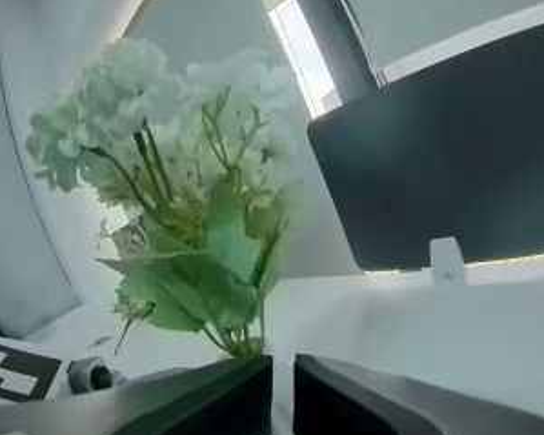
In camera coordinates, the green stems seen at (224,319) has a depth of 12 cm.
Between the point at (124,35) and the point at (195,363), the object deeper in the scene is the point at (124,35).
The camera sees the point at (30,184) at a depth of 114 cm.
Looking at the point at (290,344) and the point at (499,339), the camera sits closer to the point at (499,339).
